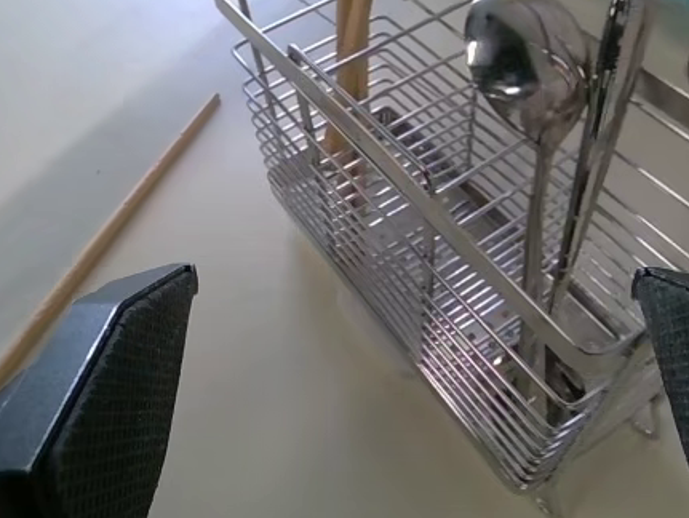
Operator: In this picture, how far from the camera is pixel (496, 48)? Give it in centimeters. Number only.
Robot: 18.5
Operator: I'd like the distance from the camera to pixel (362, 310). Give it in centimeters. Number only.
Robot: 32.3
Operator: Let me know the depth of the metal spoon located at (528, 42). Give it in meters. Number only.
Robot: 0.183
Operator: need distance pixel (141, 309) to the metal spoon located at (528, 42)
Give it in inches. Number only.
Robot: 5.8
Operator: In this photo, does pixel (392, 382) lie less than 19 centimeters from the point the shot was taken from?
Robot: no
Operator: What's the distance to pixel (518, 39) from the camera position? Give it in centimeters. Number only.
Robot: 18.2
